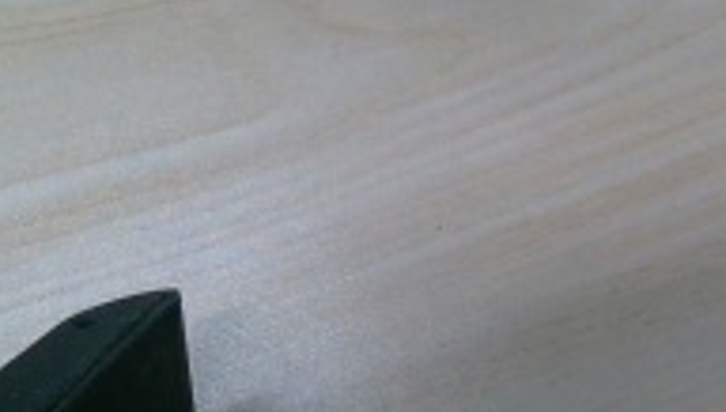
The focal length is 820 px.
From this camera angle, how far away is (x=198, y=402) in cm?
11.3

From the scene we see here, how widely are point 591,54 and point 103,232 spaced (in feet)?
0.28

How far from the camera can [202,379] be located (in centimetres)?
11.5

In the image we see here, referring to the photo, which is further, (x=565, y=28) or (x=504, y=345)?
(x=565, y=28)

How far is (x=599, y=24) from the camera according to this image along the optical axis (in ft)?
0.49

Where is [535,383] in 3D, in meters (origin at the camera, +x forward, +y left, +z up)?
(0.111, -0.024, -0.025)

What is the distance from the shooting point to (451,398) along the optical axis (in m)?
0.11

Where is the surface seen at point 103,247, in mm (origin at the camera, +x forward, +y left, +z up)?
(131, 39, -7)

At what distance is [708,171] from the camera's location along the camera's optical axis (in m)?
0.13

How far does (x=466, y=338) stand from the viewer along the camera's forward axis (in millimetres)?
116

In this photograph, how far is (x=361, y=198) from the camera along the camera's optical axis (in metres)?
0.13

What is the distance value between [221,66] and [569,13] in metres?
0.06

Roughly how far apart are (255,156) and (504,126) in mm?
41

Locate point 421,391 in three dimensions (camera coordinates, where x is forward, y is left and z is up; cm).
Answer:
(11.2, -0.8, -2.6)

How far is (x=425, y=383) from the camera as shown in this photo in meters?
0.11

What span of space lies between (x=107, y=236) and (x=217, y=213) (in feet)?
0.06

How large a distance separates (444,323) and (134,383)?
5.0 cm

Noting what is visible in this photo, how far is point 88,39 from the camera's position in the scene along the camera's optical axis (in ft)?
0.51

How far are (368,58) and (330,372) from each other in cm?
6.0
